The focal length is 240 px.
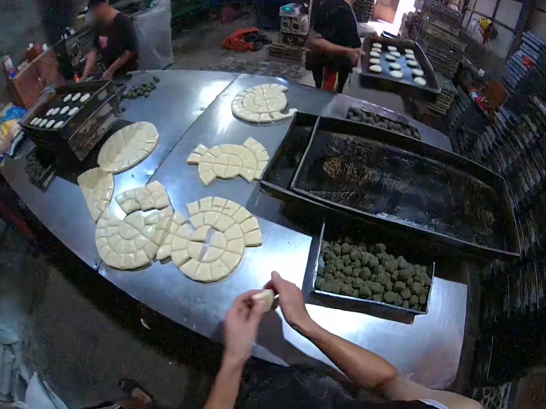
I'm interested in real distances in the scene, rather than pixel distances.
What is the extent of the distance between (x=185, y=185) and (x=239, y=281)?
1.259ft

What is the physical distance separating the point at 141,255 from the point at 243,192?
0.386 m

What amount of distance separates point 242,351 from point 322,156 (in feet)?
2.036

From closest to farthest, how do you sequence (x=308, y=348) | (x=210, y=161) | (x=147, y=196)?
(x=308, y=348) → (x=147, y=196) → (x=210, y=161)

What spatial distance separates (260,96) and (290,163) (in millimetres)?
548

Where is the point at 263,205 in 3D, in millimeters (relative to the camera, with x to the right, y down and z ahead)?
(-31, 2, 742)

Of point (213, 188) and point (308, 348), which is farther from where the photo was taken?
point (213, 188)

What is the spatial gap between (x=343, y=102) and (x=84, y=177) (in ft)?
4.206

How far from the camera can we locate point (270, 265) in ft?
2.128

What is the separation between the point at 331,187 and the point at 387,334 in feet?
1.502

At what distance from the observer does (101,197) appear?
2.453 ft

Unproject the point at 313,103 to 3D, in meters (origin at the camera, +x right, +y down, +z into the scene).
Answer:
(0.191, -0.491, 1.070)

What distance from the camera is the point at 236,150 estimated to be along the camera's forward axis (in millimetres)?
863

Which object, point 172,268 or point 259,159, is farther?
point 259,159

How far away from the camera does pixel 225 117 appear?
3.248 ft

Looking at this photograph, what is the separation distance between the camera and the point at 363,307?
0.540 metres

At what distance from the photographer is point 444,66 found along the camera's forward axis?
7.178 ft

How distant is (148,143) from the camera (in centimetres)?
92.4

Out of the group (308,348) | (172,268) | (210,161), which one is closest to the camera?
(308,348)

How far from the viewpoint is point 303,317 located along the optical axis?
0.413m

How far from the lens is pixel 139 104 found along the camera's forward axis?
1109mm

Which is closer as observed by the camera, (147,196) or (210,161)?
(147,196)

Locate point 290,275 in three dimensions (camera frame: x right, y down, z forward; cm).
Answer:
(4.8, 19.5, 63.2)
